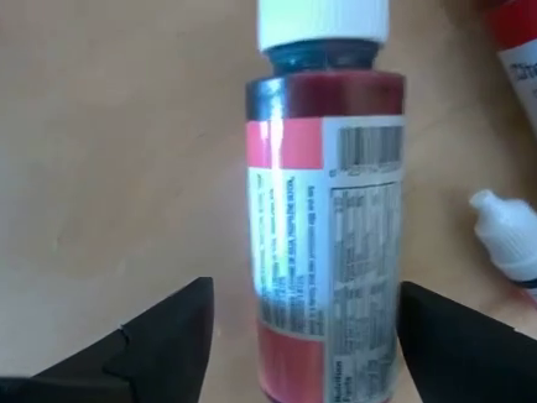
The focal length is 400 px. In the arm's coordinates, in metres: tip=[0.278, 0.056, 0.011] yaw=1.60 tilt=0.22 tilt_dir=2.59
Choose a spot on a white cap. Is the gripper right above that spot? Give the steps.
White cap: at (296, 20)
Where the gripper would land: (305, 295)
Error right in the image ~ -0.008 m
Error up in the image ~ 0.062 m
Image right, in the arm's axes = (cos(yaw), sin(yaw)) = (cos(1.60), sin(1.60)) = (-0.029, 1.000)
Image up, in the arm's axes = (-sin(yaw), cos(yaw)) = (-1.000, -0.029)
Move = error right * image right + error up * image up = -0.008 * (-0.029, 1.000) + 0.062 * (-1.000, -0.029) = (-0.062, -0.010) m
Goal = tip + move = (0.278, 0.056) + (-0.062, -0.010) = (0.216, 0.046) m
Distance to move = sqrt((-0.062)**2 + (-0.010)**2) = 0.063 m
Lined up (within 0.02 m)? 0.063 >= 0.02, so no
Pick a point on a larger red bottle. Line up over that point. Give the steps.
Larger red bottle: at (327, 104)
Where the gripper would land: (305, 295)
Error right in the image ~ -0.003 m
Error up in the image ~ 0.046 m
Image right, in the arm's axes = (cos(yaw), sin(yaw)) = (cos(1.60), sin(1.60)) = (-0.029, 1.000)
Image up, in the arm's axes = (-sin(yaw), cos(yaw)) = (-1.000, -0.029)
Move = error right * image right + error up * image up = -0.003 * (-0.029, 1.000) + 0.046 * (-1.000, -0.029) = (-0.046, -0.004) m
Goal = tip + move = (0.278, 0.056) + (-0.046, -0.004) = (0.232, 0.052) m
Distance to move = sqrt((-0.046)**2 + (-0.004)**2) = 0.046 m
Lined up before moving (within 0.02 m)? 0.046 >= 0.02, so no
